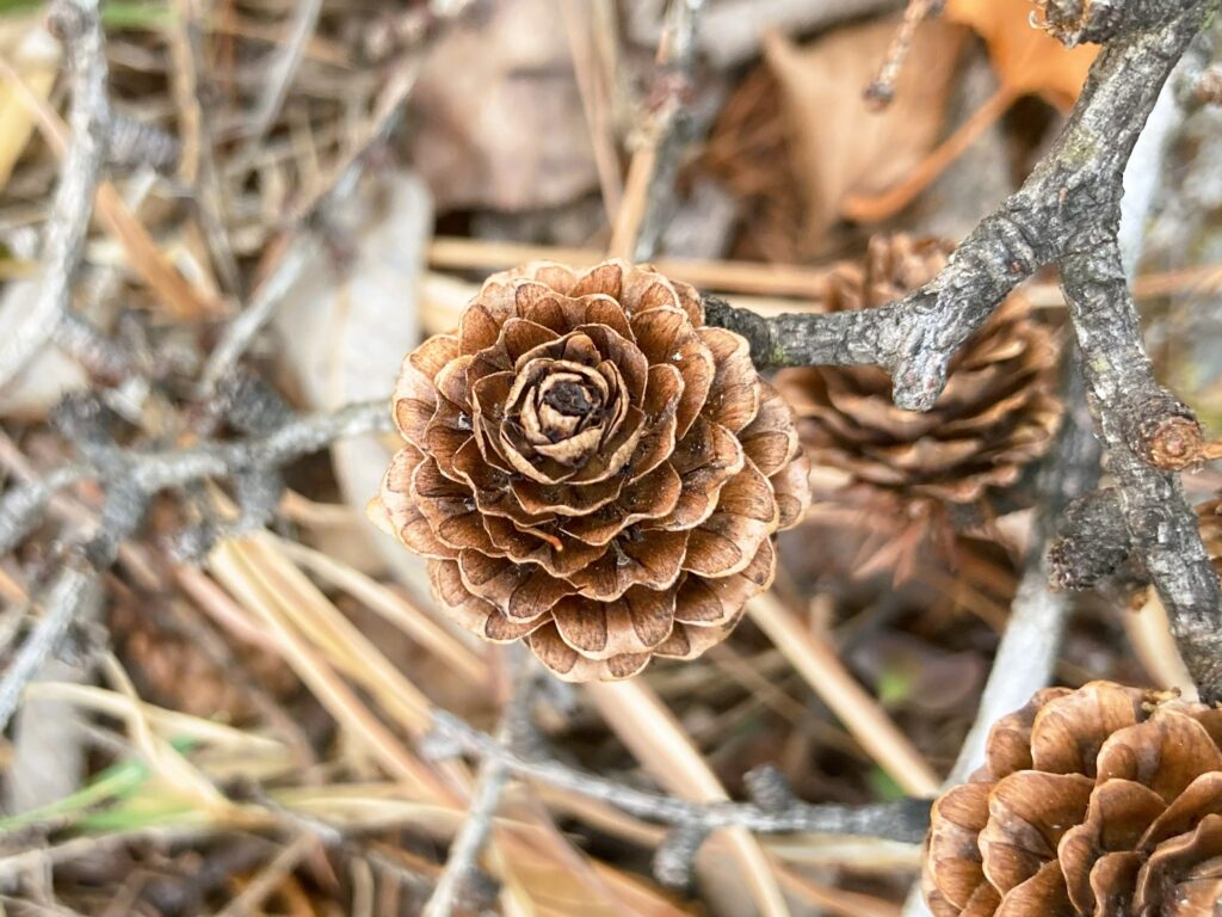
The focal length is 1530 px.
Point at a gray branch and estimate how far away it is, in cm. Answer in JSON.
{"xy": [693, 813], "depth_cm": 11.2}
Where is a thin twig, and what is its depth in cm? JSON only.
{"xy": [1034, 589], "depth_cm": 10.9}
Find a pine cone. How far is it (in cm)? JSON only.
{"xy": [591, 469], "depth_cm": 9.3}
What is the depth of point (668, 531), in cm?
9.3
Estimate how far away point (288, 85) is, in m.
0.141
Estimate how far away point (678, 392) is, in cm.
9.1
